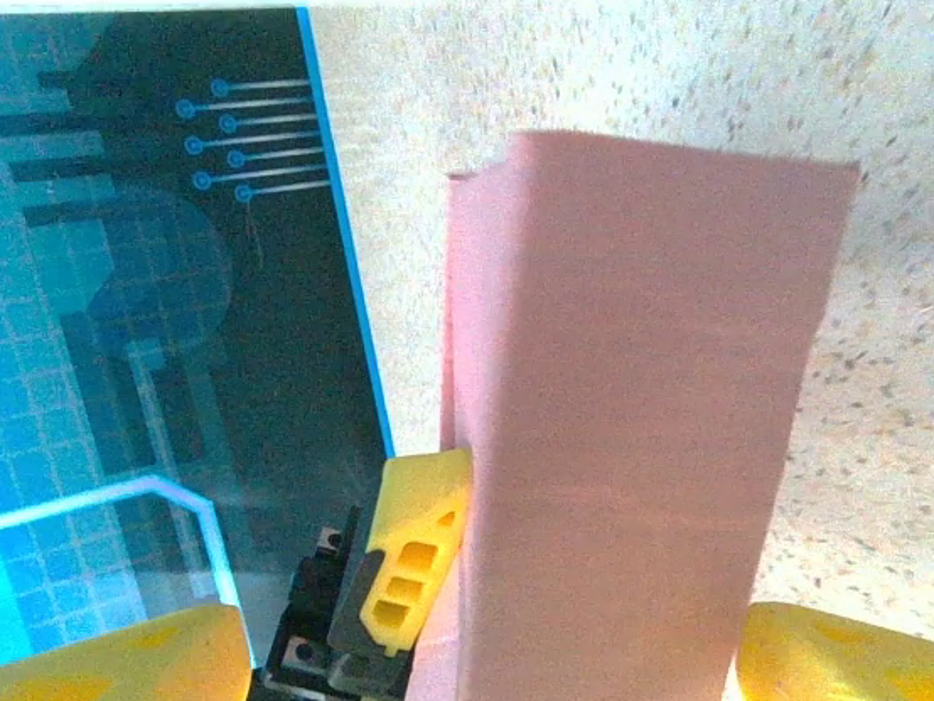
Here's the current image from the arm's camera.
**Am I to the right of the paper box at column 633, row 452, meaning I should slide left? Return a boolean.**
False

